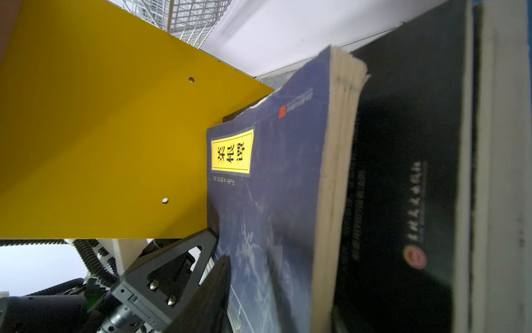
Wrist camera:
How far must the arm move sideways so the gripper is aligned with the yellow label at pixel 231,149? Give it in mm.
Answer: To line the gripper up with the yellow label at pixel 231,149, it needs to move 28 mm to the left.
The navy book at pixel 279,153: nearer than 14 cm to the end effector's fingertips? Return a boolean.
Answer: True
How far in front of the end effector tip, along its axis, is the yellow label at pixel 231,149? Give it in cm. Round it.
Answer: The forward offset of the yellow label at pixel 231,149 from the gripper's fingertips along the approach axis is 8 cm.
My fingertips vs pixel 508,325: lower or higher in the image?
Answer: In the image, the fingertips appear higher than pixel 508,325.
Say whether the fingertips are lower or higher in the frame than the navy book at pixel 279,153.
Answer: In the frame, the fingertips appear lower than the navy book at pixel 279,153.
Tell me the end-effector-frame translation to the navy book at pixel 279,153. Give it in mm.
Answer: Using the gripper's own axes, the move from the fingertips to the navy book at pixel 279,153 is 6 mm to the right, 51 mm up and 18 mm forward.
